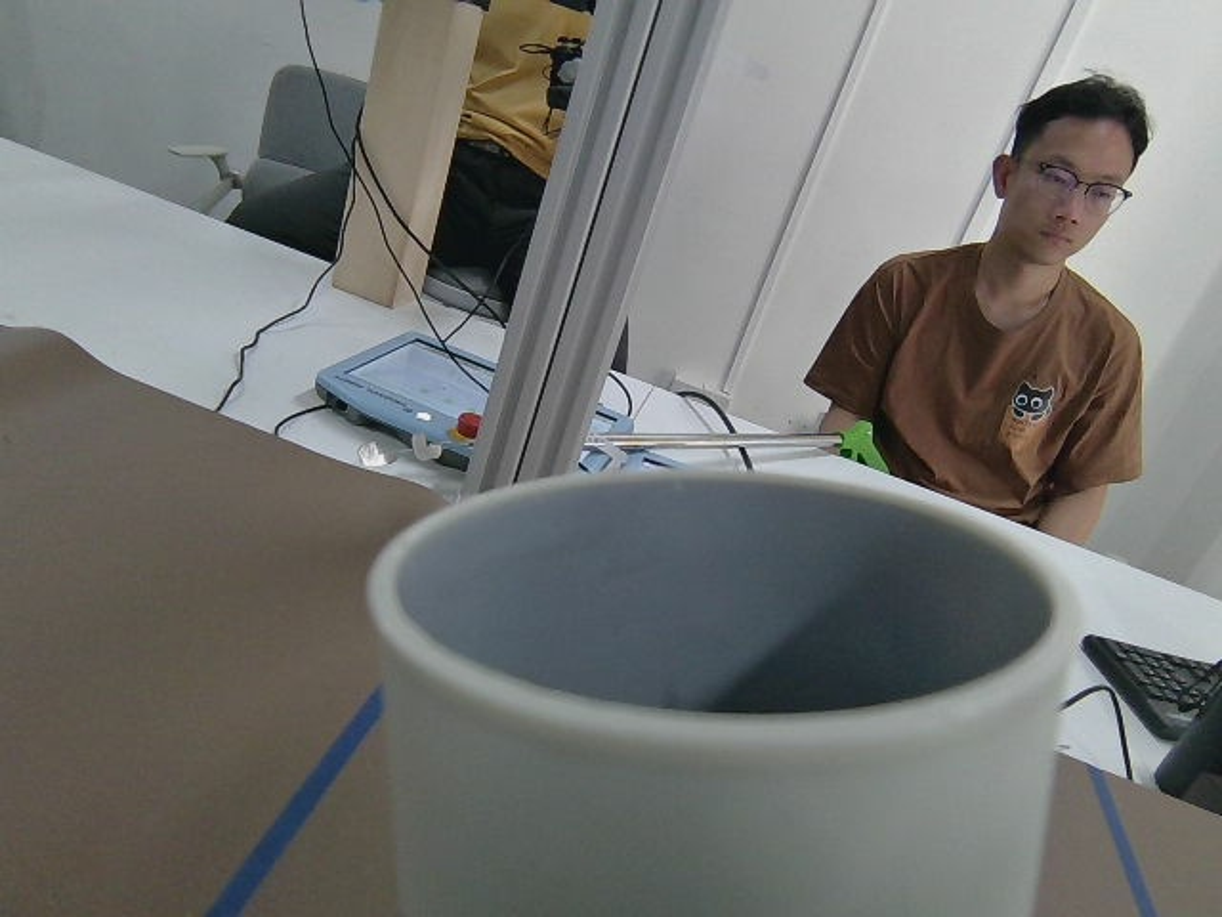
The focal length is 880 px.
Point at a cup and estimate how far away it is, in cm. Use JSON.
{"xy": [684, 692], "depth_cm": 14.5}
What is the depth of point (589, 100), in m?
0.46
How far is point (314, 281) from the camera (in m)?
1.22
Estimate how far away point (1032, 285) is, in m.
1.42
